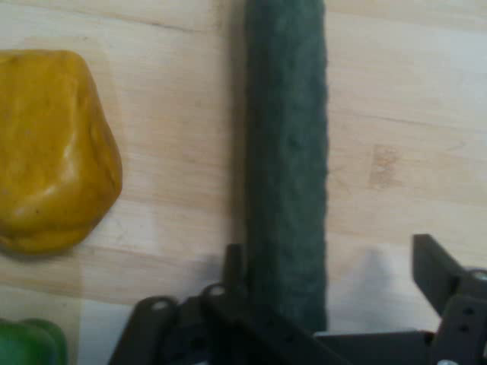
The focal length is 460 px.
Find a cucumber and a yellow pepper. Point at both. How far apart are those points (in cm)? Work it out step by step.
Cucumber: at (287, 152), depth ≈ 18.7 cm
Yellow pepper: at (53, 152), depth ≈ 17.9 cm
Gap in the image plane ≈ 9.1 cm
Depth gap = 18.7 - 17.9 = 0.8 cm
Distance = √(gap in the image plane² + depth gap²) = √(9.1² + 0.8²) = 9.1 cm
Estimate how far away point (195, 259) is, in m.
0.218
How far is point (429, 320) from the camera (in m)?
0.216
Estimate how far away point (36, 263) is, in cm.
21.5
